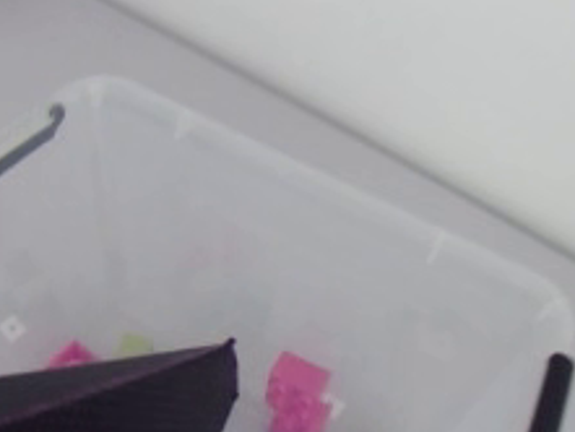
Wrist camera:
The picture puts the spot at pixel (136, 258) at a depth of 370mm.
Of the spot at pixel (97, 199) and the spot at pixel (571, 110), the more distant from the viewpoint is the spot at pixel (571, 110).
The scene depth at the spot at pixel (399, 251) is 271mm.
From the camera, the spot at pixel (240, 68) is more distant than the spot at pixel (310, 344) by 337mm.
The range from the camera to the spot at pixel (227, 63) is 678mm.
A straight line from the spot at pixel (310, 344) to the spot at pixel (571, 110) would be 302mm long.
